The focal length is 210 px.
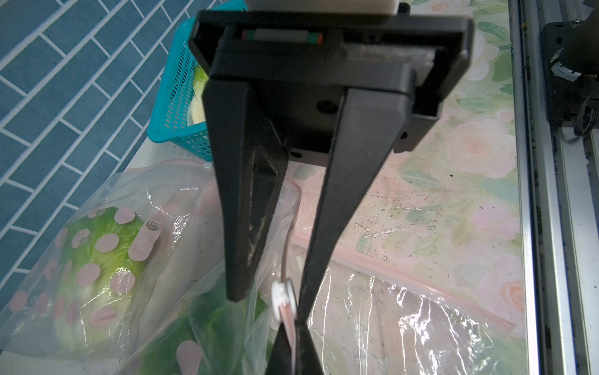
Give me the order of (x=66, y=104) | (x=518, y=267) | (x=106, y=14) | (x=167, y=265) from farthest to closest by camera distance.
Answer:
(x=106, y=14), (x=66, y=104), (x=167, y=265), (x=518, y=267)

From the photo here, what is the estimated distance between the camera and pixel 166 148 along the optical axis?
457 mm

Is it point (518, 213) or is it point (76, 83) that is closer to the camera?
point (518, 213)

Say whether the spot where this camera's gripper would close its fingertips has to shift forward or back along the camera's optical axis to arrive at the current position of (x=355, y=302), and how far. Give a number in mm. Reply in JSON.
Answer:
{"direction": "forward", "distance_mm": 160}

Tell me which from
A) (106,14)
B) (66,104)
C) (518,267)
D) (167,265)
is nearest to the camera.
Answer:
(518,267)

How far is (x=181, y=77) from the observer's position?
410 millimetres

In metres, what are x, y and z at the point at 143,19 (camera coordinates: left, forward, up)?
(0.335, 0.471, 0.381)

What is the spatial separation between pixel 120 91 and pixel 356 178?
0.587 metres

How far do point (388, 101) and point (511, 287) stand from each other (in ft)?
0.964

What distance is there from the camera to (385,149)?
6.2 centimetres

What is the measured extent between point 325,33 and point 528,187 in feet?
1.147

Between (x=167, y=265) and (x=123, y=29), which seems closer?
(x=167, y=265)

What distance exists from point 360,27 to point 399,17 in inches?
0.46

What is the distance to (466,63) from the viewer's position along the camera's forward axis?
0.061 metres

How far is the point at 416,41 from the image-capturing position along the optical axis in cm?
6.2

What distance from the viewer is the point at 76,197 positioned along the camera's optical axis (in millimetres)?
407

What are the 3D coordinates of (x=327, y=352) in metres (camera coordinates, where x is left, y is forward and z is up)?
(-0.040, 0.241, -0.163)

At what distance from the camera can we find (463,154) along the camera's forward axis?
30.0cm

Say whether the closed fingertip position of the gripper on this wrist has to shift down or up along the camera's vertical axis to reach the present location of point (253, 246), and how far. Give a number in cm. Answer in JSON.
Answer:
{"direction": "up", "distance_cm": 3.2}

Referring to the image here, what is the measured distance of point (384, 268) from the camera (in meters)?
0.264

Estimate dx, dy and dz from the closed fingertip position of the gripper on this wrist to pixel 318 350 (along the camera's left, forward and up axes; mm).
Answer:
(-29, 148, -112)

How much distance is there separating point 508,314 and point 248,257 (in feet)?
0.960

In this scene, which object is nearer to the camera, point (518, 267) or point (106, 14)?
point (518, 267)

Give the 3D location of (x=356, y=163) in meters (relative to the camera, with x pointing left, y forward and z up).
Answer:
(-0.019, 0.065, 0.011)

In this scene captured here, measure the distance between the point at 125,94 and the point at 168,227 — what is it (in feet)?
1.029

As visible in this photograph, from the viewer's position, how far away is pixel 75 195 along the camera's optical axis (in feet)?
1.324

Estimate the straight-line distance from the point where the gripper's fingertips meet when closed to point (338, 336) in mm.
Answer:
186
